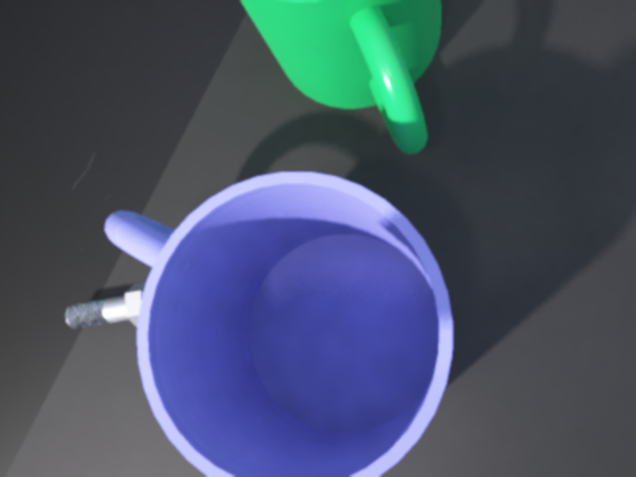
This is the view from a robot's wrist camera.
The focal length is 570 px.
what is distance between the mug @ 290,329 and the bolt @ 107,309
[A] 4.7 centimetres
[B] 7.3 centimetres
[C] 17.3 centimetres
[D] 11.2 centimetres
[B] 7.3 centimetres

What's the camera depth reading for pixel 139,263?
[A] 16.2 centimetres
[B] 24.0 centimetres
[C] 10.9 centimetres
[B] 24.0 centimetres

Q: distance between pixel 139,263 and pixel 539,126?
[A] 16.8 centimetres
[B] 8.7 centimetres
[A] 16.8 centimetres

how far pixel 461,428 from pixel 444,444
0.8 centimetres

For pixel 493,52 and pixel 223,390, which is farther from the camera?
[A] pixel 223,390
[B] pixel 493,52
[B] pixel 493,52

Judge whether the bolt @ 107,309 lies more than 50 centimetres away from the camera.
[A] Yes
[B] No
[B] No

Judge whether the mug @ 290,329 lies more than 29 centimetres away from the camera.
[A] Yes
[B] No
[B] No

